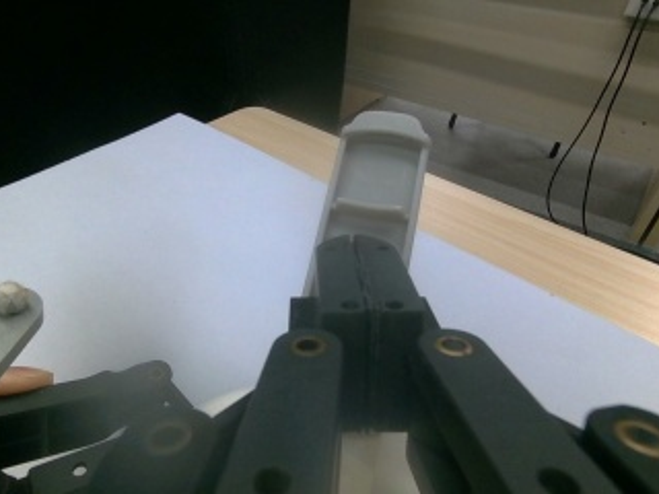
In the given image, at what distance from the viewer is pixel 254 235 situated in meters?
0.32

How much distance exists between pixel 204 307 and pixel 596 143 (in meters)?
1.30

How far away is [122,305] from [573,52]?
49.79 inches

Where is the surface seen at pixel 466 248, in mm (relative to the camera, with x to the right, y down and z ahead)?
(105, 1, 348)

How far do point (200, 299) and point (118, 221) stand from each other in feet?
0.37

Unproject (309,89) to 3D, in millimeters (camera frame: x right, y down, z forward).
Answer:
(-57, -452, 1283)

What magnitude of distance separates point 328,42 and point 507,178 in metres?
0.77

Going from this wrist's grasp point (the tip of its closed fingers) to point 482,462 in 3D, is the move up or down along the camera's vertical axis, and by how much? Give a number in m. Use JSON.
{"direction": "down", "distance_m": 0.018}

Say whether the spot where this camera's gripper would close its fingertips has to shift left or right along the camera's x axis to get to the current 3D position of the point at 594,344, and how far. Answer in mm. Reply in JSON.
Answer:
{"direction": "right", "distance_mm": 141}

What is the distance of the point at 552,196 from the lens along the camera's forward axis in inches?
58.64

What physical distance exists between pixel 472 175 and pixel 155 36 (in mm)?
1129

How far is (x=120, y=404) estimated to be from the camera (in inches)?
4.93

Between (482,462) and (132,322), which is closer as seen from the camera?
(482,462)

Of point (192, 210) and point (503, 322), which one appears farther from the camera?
point (192, 210)

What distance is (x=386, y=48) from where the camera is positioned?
144.3 centimetres

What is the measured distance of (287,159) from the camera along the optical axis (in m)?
0.44

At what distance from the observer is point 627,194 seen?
149.8cm

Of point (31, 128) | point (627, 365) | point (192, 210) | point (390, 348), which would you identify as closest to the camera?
point (390, 348)

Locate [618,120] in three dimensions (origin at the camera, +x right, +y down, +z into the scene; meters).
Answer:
(0.747, -0.328, 1.179)

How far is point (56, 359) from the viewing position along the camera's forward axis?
242 millimetres

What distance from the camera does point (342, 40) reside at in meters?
1.33

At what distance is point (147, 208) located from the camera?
1.143 ft

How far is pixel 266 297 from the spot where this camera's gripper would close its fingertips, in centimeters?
17.3

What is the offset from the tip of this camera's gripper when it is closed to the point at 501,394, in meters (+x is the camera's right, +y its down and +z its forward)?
(0.018, 0.013, -0.053)

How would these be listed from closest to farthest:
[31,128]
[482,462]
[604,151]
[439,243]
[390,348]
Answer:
[482,462] < [390,348] < [439,243] < [31,128] < [604,151]

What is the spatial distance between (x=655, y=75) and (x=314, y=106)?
33.71 inches

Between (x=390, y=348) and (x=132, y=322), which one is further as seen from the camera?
(x=132, y=322)
